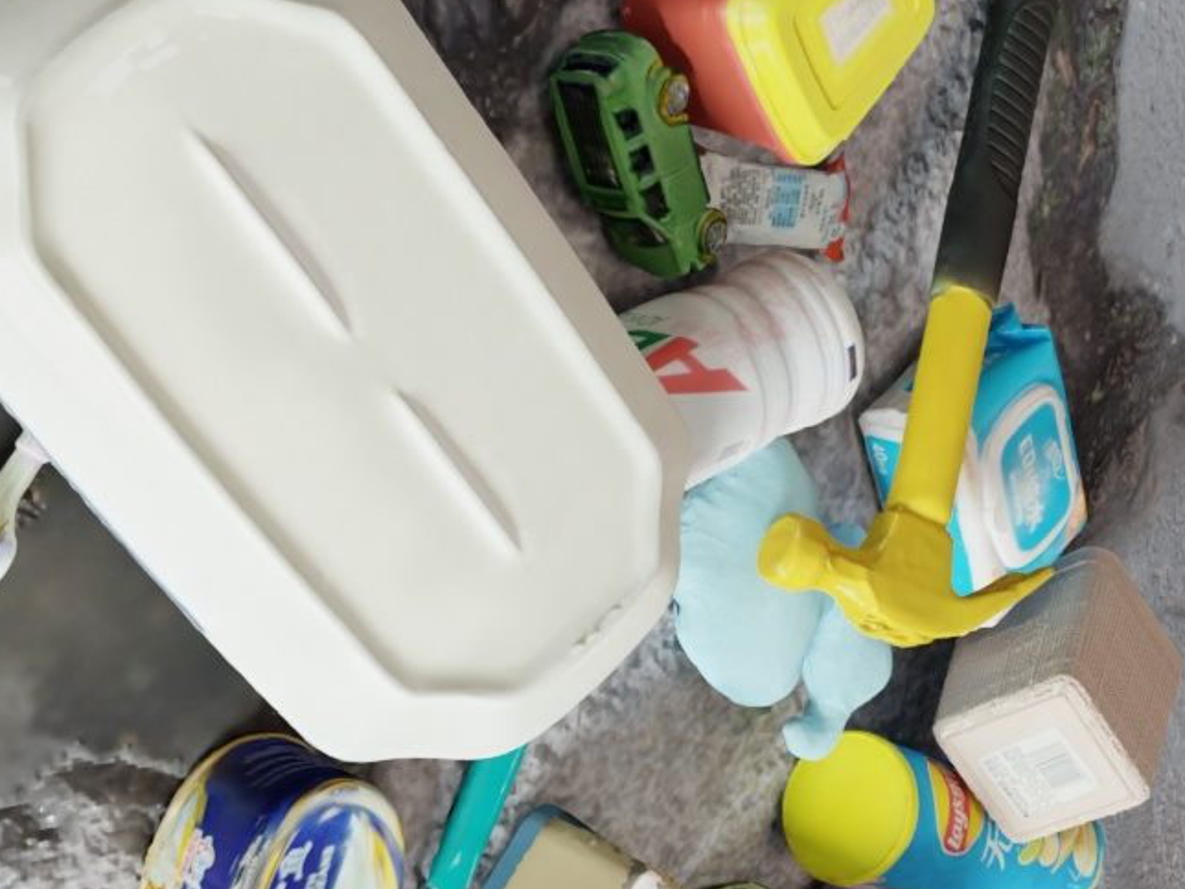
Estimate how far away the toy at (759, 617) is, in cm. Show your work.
Endpoints: (706, 480), (832, 749)
Real size ≈ 12.5 cm
Size in pixels = √((832 − 706)² + (749 − 480)²) = 297 px
Focal length ≈ 1690 px
Distance from the camera = focal length × real size / size in pixels = 1690 × 12.5 / 297 = 71.1 cm
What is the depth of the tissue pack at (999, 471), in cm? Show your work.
Endpoints: (995, 307), (1079, 534)
Real size ≈ 11.4 cm
Size in pixels = √((1079 − 995)² + (534 − 307)²) = 242 px
Distance from the camera = focal length × real size / size in pixels = 1690 × 11.4 / 242 = 79.6 cm
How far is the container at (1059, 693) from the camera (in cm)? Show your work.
Endpoints: (964, 781), (1165, 630)
Real size ≈ 12.2 cm
Size in pixels = √((1165 − 964)² + (781 − 630)²) = 251 px
Distance from the camera = focal length × real size / size in pixels = 1690 × 12.2 / 251 = 82.1 cm
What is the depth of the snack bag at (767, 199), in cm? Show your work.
Endpoints: (710, 201), (851, 201)
Real size ≈ 5.6 cm
Size in pixels = 851 − 710 = 141 px
Distance from the camera = focal length × real size / size in pixels = 1690 × 5.6 / 141 = 67.1 cm
